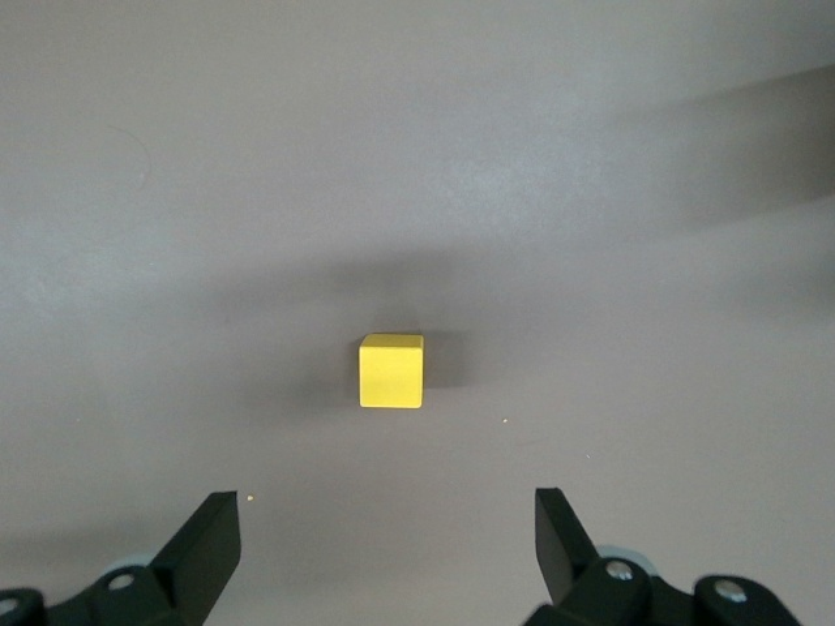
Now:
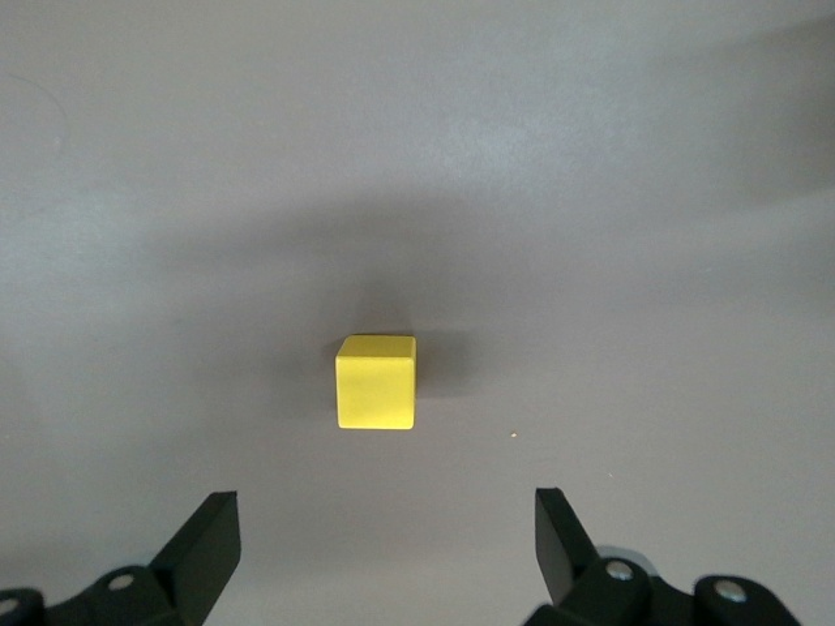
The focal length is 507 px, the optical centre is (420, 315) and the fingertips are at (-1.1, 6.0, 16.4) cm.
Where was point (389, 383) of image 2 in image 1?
[402, 368]
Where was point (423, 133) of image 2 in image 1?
[430, 172]
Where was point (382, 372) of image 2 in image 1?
[397, 358]
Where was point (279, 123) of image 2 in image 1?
[317, 163]
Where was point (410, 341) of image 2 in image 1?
[419, 338]
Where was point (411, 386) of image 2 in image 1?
[420, 371]
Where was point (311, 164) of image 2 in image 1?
[341, 195]
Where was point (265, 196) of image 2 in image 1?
[304, 220]
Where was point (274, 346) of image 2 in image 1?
[306, 343]
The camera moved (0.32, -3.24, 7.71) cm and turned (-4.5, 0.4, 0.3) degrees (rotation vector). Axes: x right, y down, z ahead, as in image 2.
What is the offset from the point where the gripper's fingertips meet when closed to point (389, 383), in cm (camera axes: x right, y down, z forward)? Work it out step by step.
Match in image 1: (402, 368)
Lens distortion: small
Without the rotation = (402, 368) rotated by (4.5, -0.4, -0.3) degrees = (399, 328)
Disparity in y = 328 − 383 = -55 px
Pixels from centre = 328 − 315 = 13 px
Depth = (focal length × move down − pixels from centre × move ahead) / disparity = (507 × (-3.24) − 13 × 7.71) / (-55) = (-1642.68 − 100.23) / (-55) = -1742.91 / (-55) = 31.7 cm
Right of the camera = (x − centre x) × depth / focal length = (389 − 420) × 31.7 / 507 = -1.9 cm
Down from the camera = (y − centre y) × depth / focal length = (383 − 315) × 31.7 / 507 = 4.3 cm
From the fingertips = (right, down, depth) − fingertips = (-1.9, 4.3, 31.7) − (-1.1, 6.0, 16.4) = (-0.8, -1.7, 15.3) cm
Is that point where the fingertips would close? no
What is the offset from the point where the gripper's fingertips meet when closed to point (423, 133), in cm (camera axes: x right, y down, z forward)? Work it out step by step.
Match in image 1: (430, 172)
Lens distortion: small
Without the rotation = (430, 172) rotated by (4.5, -0.4, -0.3) degrees = (426, 128)
Disparity in y = 128 − 133 = -5 px, too small to triangulate
Estimated depth ≈ 32.8 cm
Right of the camera = (x − centre x) × depth / focal length = (423 − 420) × 32.8 / 507 = 0.2 cm
Down from the camera = (y − centre y) × depth / focal length = (133 − 315) × 32.8 / 507 = -11.8 cm
From the fingertips = (right, down, depth) − fingertips = (0.2, -11.8, 32.8) − (-1.1, 6.0, 16.4) = (1.3, -17.8, 16.4) cm
Is that point where the fingertips would close? no
